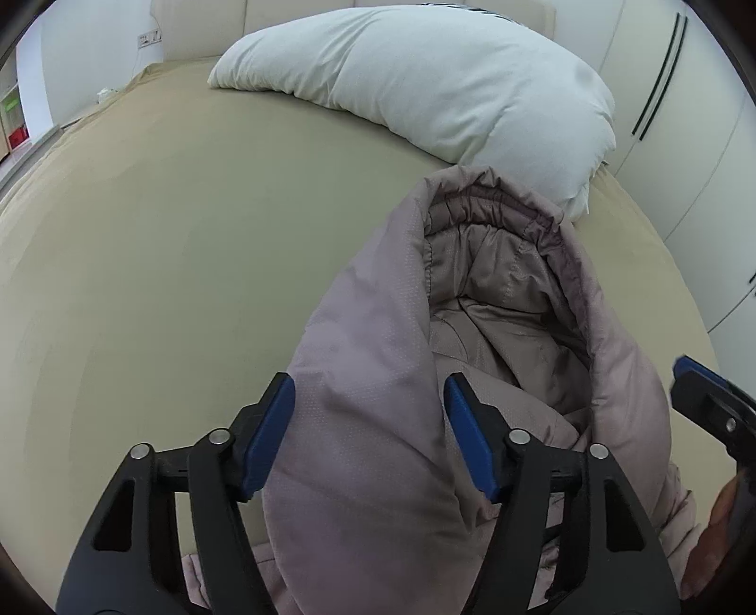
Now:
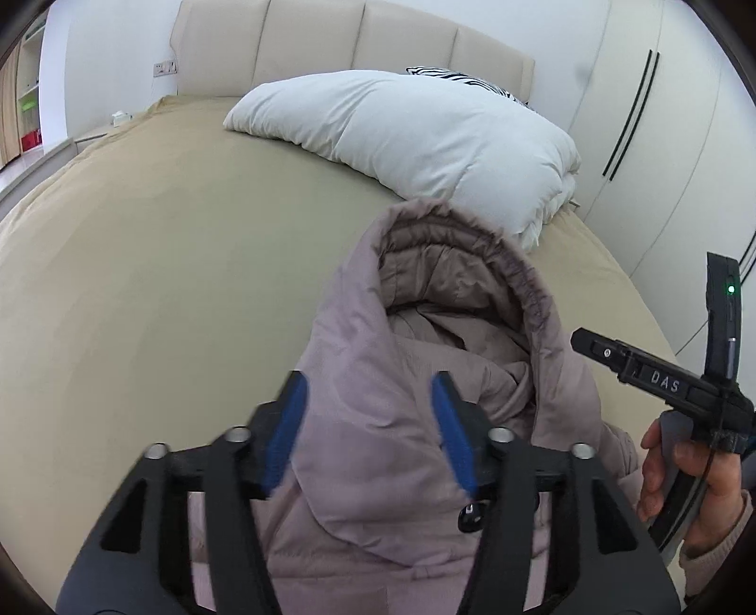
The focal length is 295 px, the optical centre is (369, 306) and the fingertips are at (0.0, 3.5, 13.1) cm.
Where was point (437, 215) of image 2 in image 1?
[481, 186]
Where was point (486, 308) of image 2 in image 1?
[544, 315]
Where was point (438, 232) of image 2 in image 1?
[482, 208]
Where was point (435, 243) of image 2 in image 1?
[478, 222]
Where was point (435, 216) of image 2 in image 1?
[479, 186]
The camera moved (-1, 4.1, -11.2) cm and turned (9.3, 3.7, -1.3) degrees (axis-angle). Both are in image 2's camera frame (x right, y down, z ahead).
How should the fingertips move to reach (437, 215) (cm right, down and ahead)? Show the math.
Match in image 1: (481, 186)
Lens distortion: too large to triangulate
Estimated depth ≈ 25.8 cm
Right of the camera ≈ 6.3 cm
Down from the camera ≈ -8.3 cm
Offset = (right, down, depth) - fingertips = (6.3, -8.3, 25.8) - (0.0, 3.5, 13.1) = (6.3, -11.8, 12.7) cm
Between the fingers? no
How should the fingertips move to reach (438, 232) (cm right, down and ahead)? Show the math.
Match in image 1: (482, 208)
Lens distortion: too large to triangulate
Estimated depth ≈ 26.7 cm
Right of the camera ≈ 6.5 cm
Down from the camera ≈ -6.9 cm
Offset = (right, down, depth) - fingertips = (6.5, -6.9, 26.7) - (0.0, 3.5, 13.1) = (6.5, -10.4, 13.6) cm
Between the fingers? no
